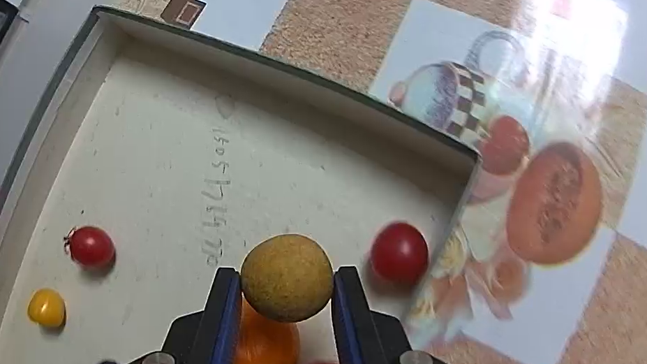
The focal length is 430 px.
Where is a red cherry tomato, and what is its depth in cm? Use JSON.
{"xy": [400, 256], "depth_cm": 15.0}
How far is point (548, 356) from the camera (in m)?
0.139
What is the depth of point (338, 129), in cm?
18.5
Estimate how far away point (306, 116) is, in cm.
19.1
